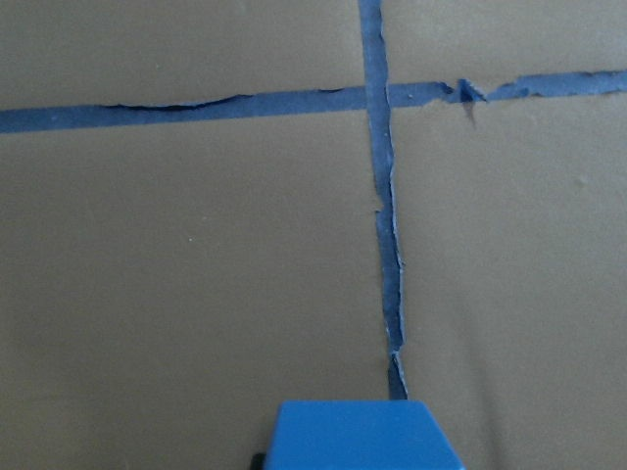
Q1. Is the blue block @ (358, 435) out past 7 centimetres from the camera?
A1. yes

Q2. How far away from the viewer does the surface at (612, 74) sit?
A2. 19.6 centimetres

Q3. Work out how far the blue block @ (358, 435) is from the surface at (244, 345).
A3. 8.0 centimetres

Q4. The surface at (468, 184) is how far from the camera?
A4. 19.5 centimetres

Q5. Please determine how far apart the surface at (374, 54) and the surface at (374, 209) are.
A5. 6.9 centimetres

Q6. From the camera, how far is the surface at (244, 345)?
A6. 19.4 centimetres

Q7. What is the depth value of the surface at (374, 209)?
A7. 19.6 centimetres

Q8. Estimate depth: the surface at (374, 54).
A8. 20.0 centimetres

